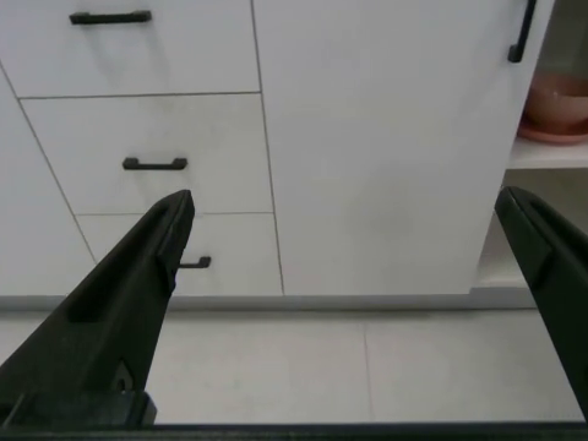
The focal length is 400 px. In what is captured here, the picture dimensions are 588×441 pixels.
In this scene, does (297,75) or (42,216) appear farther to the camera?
(42,216)

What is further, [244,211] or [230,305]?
[230,305]

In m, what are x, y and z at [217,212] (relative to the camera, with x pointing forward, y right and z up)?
(0.737, -0.136, 0.014)

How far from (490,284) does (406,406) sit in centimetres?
30.9

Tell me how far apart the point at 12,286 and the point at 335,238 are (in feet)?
2.327

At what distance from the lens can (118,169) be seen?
2.328 ft

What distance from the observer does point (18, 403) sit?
0.066 metres

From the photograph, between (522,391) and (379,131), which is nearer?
(379,131)

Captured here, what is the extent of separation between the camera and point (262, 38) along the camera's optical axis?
1.843 feet

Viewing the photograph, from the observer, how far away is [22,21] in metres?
0.594

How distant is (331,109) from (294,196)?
0.542 feet

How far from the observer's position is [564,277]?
3.62 inches

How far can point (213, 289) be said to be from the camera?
2.781 ft

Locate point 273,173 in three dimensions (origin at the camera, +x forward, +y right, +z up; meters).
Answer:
(0.678, -0.033, 0.078)

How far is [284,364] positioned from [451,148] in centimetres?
53.5

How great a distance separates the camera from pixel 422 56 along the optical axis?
0.557 metres

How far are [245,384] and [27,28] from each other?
69.1 cm

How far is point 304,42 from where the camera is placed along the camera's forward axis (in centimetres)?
55.8

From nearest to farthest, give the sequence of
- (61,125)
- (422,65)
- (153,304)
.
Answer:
1. (153,304)
2. (422,65)
3. (61,125)

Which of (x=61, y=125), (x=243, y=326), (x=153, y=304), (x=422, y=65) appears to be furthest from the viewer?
(x=243, y=326)

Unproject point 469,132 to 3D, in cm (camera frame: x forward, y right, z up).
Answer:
(61.8, 27.6, 13.7)

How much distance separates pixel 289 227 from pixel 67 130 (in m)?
0.396

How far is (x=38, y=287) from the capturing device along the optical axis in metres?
0.901
